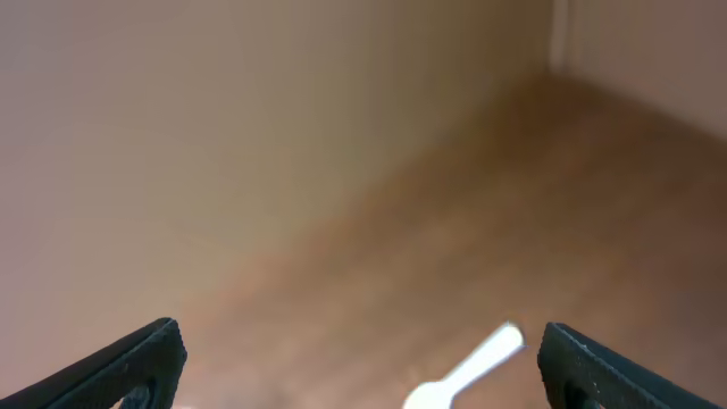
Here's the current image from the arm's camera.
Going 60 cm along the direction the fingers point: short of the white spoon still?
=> no
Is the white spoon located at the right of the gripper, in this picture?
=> yes
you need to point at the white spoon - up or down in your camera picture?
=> down
